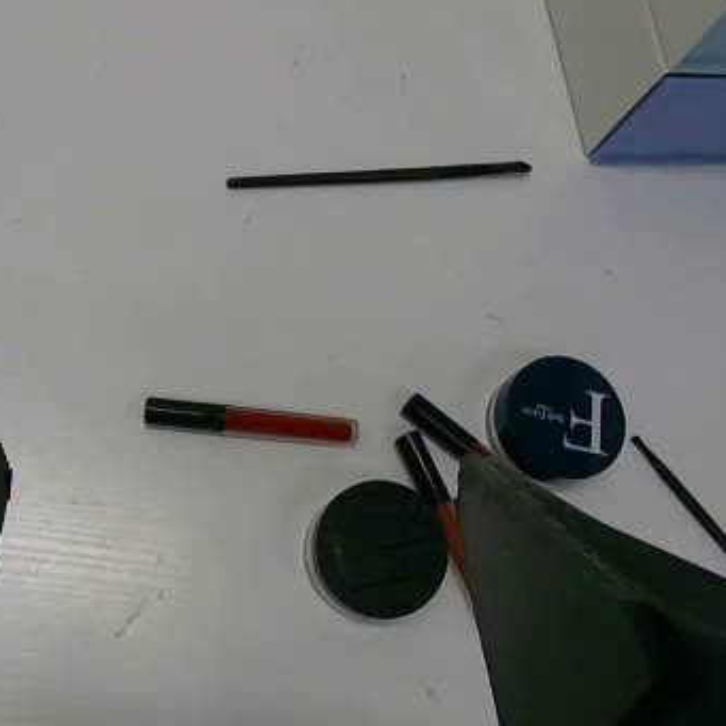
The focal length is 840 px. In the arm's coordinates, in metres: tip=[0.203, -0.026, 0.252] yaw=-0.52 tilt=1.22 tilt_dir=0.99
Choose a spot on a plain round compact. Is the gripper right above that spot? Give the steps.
Plain round compact: at (377, 552)
Going straight down, the gripper lands at: (153, 588)
Offset right in the image ≈ 0.097 m
Offset up in the image ≈ 0.015 m
Image right, in the arm's axes = (cos(yaw), sin(yaw)) = (cos(-0.52), sin(-0.52)) = (0.868, -0.497)
Image up, in the arm's axes = (-sin(yaw), cos(yaw)) = (0.497, 0.868)
Move = offset right × image right + offset up × image up = 0.097 × (0.868, -0.497) + 0.015 × (0.497, 0.868) = (0.092, -0.035) m
Target = tip + move = (0.203, -0.026) + (0.092, -0.035) = (0.295, -0.061) m
Distance to move = √(0.092² + (-0.035)²) = 0.098 m
Lined up (within 0.02 m)? 0.098 ≥ 0.02, so no
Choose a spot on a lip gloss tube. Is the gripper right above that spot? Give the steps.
Lip gloss tube: at (250, 422)
Going straight down, the gripper lands at: (153, 588)
Offset right in the image ≈ 0.042 m
Offset up in the image ≈ 0.078 m
Image right, in the arm's axes = (cos(yaw), sin(yaw)) = (cos(-0.52), sin(-0.52)) = (0.868, -0.497)
Image up, in the arm's axes = (-sin(yaw), cos(yaw)) = (0.497, 0.868)
Move = offset right × image right + offset up × image up = 0.042 × (0.868, -0.497) + 0.078 × (0.497, 0.868) = (0.075, 0.047) m
Target = tip + move = (0.203, -0.026) + (0.075, 0.047) = (0.278, 0.021) m
Distance to move = √(0.075² + 0.047²) = 0.089 m
Lined up (within 0.02 m)? 0.089 ≥ 0.02, so no
